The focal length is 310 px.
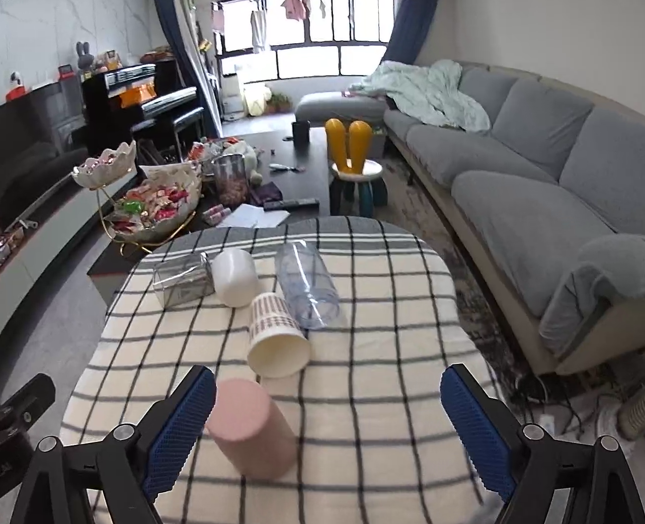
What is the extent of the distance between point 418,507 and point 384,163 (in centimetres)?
229.7

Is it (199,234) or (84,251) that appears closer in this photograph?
(199,234)

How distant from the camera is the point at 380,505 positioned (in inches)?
8.72

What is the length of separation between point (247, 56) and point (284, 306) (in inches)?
191.92

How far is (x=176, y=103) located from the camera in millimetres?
2346

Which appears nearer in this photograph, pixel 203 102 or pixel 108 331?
pixel 108 331

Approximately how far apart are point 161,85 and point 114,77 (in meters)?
1.09

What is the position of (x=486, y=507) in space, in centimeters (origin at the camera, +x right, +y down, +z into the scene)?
(16.6, 24.3, 19.9)

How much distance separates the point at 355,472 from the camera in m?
0.25

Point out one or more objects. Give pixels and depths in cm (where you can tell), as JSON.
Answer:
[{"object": "paper cup", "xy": [275, 335], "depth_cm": 31.8}, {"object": "smoky glass cup", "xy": [184, 282]}, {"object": "bench", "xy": [373, 440], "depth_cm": 28.0}, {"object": "dark coffee table", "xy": [304, 165], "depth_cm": 115.6}, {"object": "white cup", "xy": [235, 277], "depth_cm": 41.6}, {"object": "pink cup", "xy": [251, 427], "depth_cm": 19.9}]

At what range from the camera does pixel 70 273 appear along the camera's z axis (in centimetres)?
139.1

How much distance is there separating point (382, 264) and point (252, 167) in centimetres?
74.1

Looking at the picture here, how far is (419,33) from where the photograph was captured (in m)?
2.46

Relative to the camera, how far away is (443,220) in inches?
61.09

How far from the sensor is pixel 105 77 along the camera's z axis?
1.58 metres

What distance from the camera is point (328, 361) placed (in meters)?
0.37

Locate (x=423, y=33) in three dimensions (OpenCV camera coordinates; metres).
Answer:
(1.041, -2.461, 2.465)

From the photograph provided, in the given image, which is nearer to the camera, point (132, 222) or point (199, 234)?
point (199, 234)
